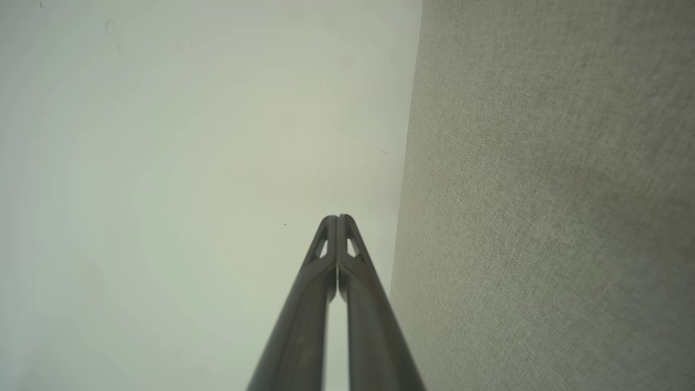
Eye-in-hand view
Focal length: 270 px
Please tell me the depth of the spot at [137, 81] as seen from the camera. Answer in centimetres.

around 42.4 centimetres

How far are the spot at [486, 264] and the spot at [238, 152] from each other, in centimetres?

around 43.6 centimetres

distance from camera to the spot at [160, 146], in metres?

around 0.464 metres

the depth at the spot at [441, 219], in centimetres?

around 28.9 centimetres

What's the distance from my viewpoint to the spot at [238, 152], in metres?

around 0.479 metres

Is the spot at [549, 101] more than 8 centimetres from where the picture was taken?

yes

